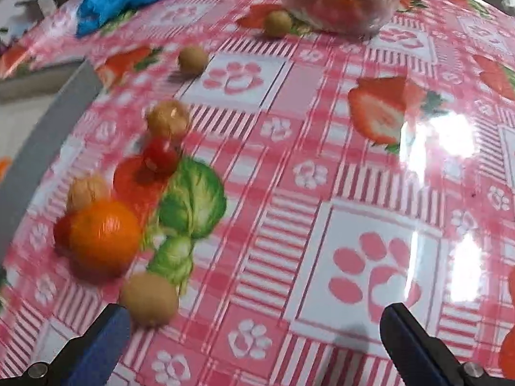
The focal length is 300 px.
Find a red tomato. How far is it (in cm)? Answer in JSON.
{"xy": [160, 154], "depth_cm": 16.0}
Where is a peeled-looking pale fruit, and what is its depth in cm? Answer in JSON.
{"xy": [150, 298], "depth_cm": 12.1}
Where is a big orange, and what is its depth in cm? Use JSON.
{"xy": [104, 237], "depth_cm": 12.9}
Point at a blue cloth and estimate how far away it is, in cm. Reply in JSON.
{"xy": [104, 2], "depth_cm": 32.4}
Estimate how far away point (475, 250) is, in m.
0.132
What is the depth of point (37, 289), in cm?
14.9
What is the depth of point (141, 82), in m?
0.225
